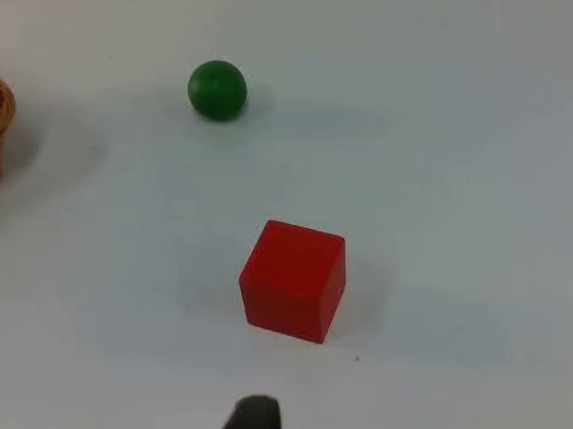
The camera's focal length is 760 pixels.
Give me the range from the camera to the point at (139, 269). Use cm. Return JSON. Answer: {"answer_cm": 50.1}
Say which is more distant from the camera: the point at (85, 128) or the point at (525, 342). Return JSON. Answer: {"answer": "point at (85, 128)"}
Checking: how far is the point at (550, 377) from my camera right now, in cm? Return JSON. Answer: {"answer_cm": 42.8}
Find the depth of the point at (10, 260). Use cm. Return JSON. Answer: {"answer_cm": 51.3}
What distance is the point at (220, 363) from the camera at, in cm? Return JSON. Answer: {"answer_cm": 44.9}
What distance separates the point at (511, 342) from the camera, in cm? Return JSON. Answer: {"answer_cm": 44.5}
